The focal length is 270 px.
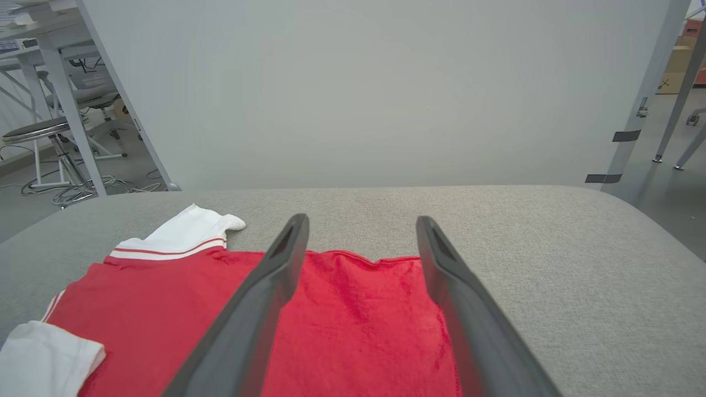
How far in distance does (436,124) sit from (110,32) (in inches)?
32.85

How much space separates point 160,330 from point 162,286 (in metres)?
0.062

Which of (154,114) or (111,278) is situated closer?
(111,278)

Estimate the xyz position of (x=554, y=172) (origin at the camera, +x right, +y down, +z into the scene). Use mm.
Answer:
(442, -53, 581)

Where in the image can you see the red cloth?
[358,314]

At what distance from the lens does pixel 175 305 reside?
276 millimetres

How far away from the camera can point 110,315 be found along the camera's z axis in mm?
273

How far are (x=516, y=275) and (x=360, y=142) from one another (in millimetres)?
460

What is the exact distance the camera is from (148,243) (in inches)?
14.41

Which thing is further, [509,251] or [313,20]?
[313,20]

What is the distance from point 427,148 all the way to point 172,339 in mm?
562

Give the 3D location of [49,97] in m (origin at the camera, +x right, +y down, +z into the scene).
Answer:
(-1.983, -0.653, 1.671)

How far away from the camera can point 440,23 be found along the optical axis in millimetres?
489

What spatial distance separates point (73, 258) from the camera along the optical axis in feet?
1.223

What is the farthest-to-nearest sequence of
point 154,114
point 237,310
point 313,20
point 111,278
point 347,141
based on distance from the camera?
1. point 154,114
2. point 347,141
3. point 313,20
4. point 111,278
5. point 237,310

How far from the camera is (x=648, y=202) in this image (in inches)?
39.42

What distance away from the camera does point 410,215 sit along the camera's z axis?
1.243 feet

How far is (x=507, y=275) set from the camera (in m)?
0.272
